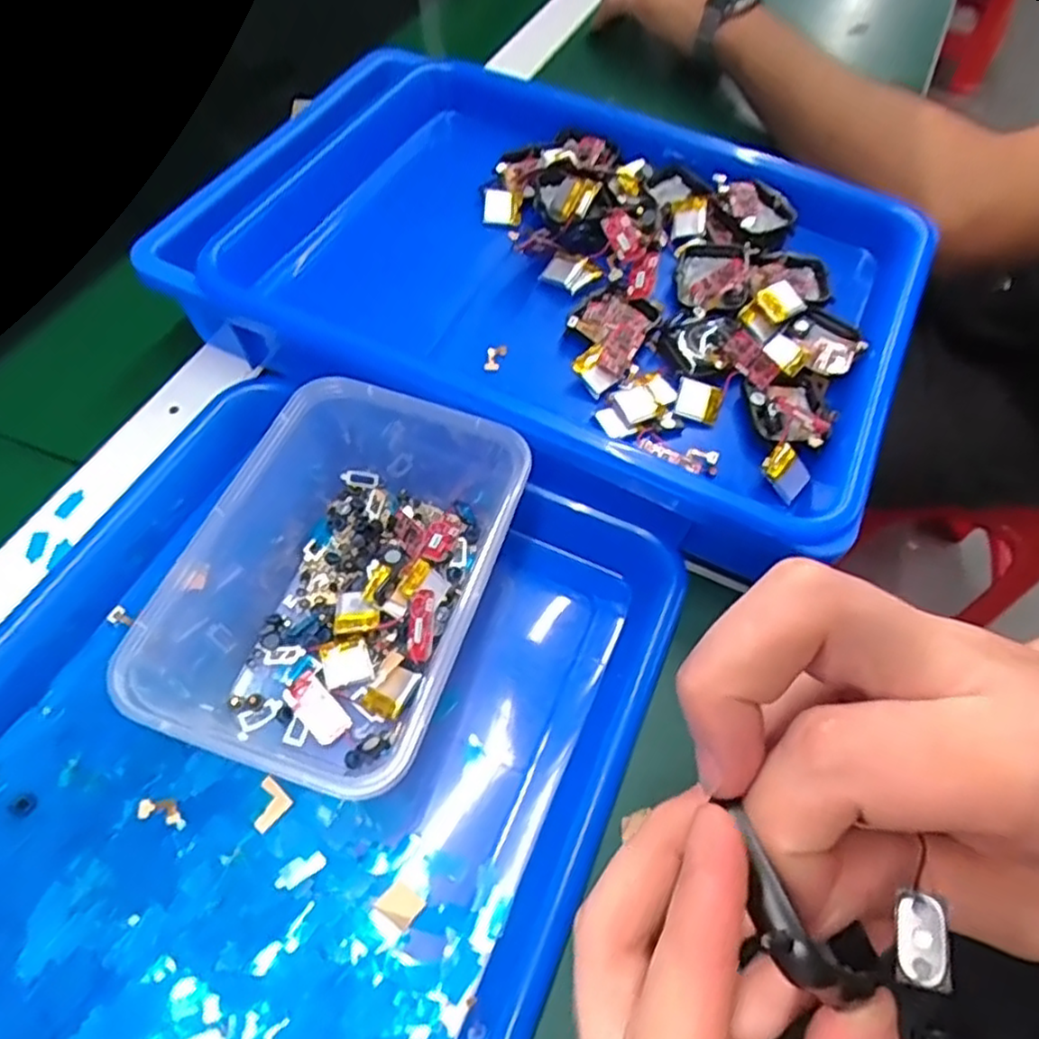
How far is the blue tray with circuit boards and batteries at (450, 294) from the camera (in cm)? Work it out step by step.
Edges: (142, 237), (865, 510)
True size ≈ 43.5 cm
Size in pixels = sqrt((865 - 142)^2 + (510 - 237)^2) = 773 px
Focal length ≈ 700 px
Depth = focal length * true size / size in pixels = 700 * 43.5 / 773 = 39.4 cm
